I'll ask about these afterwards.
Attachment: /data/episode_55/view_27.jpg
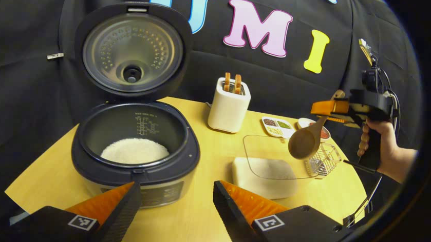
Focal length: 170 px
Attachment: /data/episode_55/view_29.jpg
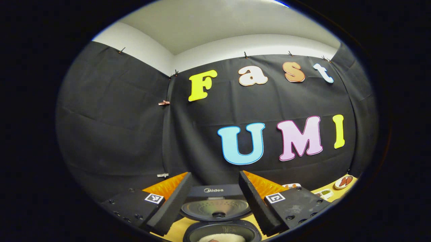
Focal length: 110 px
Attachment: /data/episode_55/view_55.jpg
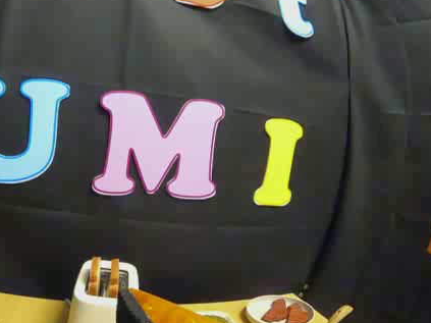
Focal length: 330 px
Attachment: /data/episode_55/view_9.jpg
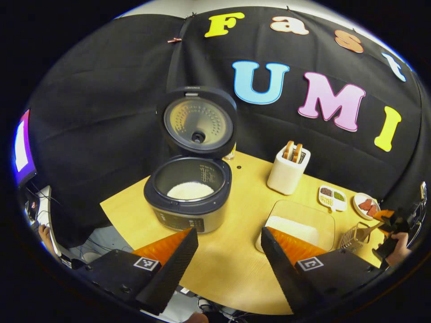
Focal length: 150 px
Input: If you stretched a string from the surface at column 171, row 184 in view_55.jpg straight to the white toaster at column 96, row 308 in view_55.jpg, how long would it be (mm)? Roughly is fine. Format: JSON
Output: {"answer_mm": 428}
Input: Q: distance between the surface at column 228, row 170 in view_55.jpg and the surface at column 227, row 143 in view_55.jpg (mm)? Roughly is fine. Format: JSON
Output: {"answer_mm": 80}
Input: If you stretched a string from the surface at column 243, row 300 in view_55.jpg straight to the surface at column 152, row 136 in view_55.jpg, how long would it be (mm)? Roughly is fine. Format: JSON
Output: {"answer_mm": 635}
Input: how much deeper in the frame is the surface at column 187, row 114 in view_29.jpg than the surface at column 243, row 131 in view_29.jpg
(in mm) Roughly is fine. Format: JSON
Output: {"answer_mm": 220}
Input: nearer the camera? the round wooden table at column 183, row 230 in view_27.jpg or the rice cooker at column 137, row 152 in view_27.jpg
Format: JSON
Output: {"answer": "round wooden table"}
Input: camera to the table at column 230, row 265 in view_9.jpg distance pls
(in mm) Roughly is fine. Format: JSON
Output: {"answer_mm": 283}
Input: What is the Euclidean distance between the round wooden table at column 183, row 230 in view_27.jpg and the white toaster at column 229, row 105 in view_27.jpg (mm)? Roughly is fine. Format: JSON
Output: {"answer_mm": 435}
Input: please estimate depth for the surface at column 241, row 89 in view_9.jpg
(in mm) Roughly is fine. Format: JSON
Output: {"answer_mm": 724}
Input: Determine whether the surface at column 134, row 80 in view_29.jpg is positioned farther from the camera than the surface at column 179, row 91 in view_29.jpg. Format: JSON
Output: {"answer": false}
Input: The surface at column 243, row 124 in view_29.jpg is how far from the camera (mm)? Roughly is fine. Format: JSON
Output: {"answer_mm": 708}
